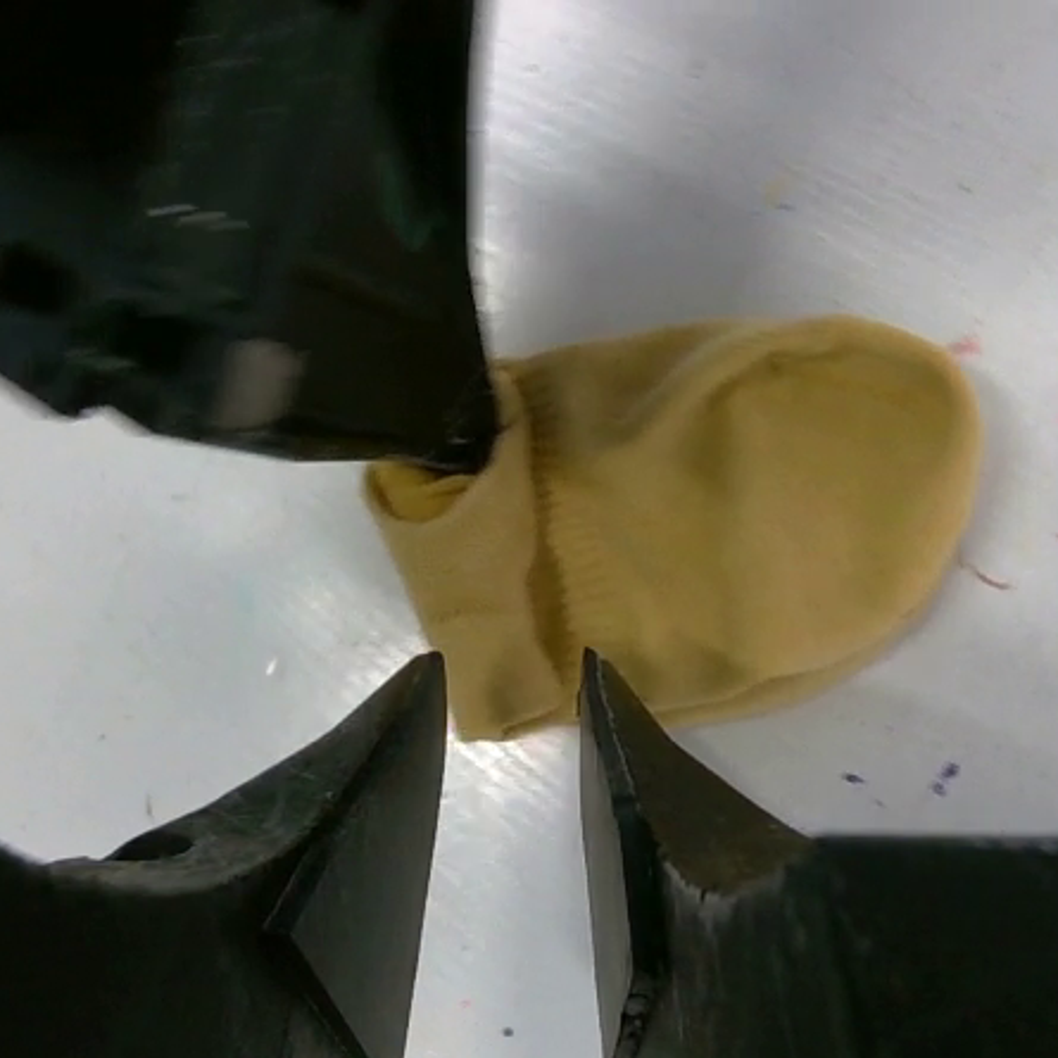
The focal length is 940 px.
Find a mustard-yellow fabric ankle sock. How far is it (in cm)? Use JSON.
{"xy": [726, 505], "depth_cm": 16.7}
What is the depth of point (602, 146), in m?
0.19
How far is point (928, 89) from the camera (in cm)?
17.7
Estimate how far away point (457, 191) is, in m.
0.14
